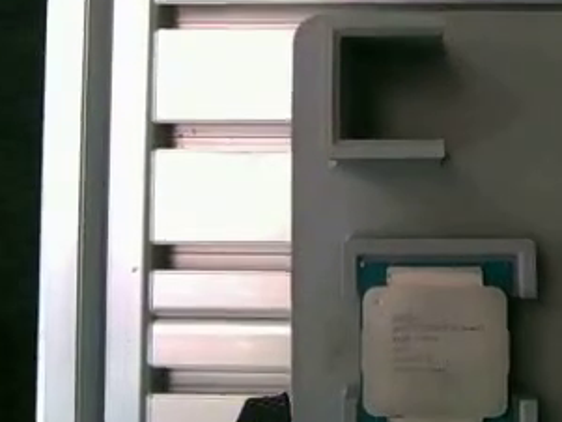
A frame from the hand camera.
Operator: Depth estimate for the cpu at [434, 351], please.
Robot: 21.8 cm.
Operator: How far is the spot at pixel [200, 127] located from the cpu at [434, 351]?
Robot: 10.5 cm.
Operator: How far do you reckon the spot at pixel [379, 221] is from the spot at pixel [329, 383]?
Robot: 5.3 cm.
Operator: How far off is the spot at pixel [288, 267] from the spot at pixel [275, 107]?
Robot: 5.3 cm.
